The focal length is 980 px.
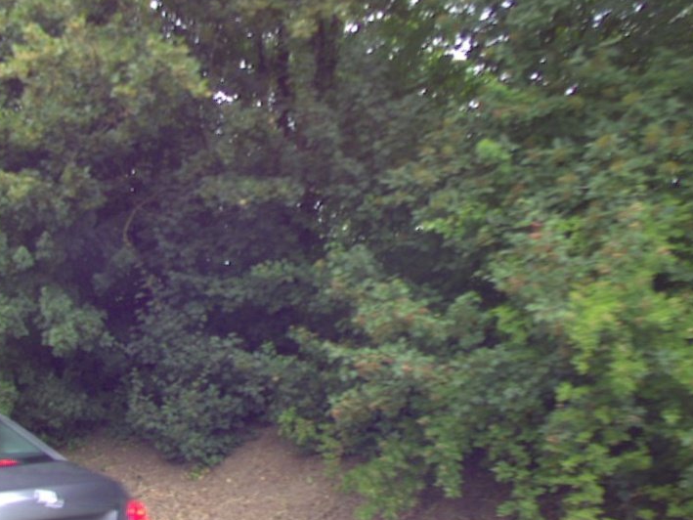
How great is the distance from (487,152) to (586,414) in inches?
86.5

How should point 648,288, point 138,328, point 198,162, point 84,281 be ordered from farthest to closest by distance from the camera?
point 84,281, point 138,328, point 198,162, point 648,288

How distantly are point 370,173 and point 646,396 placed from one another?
314 centimetres

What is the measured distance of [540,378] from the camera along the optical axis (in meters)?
7.02

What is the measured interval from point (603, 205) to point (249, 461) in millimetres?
3804

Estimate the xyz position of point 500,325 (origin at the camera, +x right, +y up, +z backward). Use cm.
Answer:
(114, -50, -777)

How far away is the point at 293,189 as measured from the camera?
8.28 meters

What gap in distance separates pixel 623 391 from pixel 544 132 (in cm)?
217

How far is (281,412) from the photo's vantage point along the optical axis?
27.6ft

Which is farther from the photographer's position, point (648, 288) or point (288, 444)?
point (288, 444)

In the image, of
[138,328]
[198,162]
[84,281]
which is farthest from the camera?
[84,281]

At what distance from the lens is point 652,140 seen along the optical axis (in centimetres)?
689

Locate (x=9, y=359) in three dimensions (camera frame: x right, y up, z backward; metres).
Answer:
(-3.41, -0.96, -9.48)

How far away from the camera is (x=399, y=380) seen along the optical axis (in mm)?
7047

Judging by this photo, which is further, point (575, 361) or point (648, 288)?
point (575, 361)

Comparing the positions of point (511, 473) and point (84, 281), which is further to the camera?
point (84, 281)

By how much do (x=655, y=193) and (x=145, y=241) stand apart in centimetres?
517

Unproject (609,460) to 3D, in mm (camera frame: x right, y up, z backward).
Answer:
(1519, -1168, -6066)

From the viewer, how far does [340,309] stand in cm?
854

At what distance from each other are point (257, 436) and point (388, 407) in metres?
2.63

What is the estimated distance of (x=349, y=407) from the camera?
8221mm

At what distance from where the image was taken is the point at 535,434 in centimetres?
653

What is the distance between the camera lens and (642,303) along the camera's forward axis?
19.1 feet
